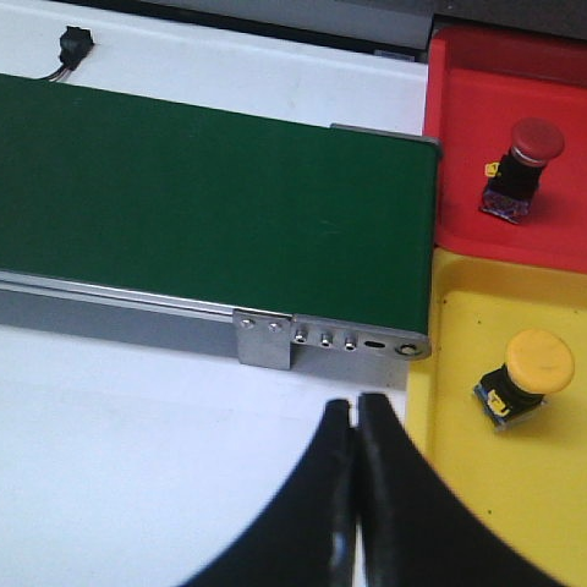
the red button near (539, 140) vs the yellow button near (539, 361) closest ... The yellow button.
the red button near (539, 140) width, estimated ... 36 mm.
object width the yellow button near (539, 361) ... 36 mm.
